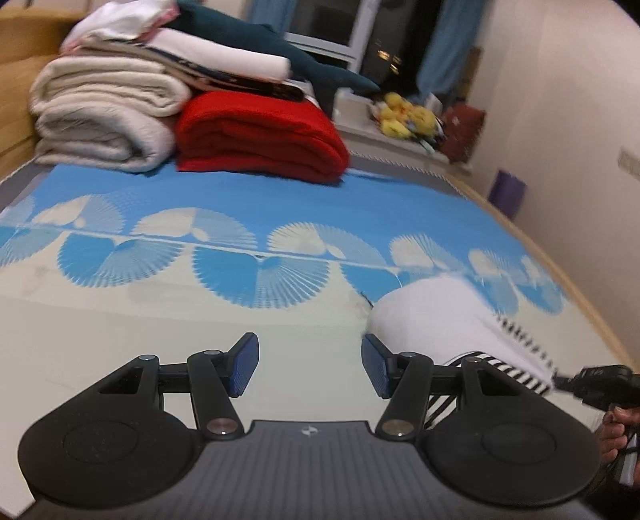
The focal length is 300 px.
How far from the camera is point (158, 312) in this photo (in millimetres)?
430

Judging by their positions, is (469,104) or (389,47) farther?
(389,47)

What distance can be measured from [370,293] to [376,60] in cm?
223.9

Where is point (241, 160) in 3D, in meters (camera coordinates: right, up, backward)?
(-0.230, 0.348, -0.912)

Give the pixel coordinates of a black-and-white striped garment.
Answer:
[439,319]

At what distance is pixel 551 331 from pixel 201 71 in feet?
4.458

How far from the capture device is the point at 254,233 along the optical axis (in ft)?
2.234

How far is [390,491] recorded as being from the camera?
40 millimetres

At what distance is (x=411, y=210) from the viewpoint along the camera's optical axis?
1.052m

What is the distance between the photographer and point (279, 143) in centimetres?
89.0

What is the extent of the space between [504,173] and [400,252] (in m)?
1.209

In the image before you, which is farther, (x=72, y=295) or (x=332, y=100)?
(x=332, y=100)

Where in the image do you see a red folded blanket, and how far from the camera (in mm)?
(257, 135), 850 mm

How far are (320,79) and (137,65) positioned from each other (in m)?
0.665

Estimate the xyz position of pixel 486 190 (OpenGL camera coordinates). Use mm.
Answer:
(1085, 473, -1571)

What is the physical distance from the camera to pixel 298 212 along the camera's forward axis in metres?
0.816

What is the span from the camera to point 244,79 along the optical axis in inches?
32.77

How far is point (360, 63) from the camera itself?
1.959 metres
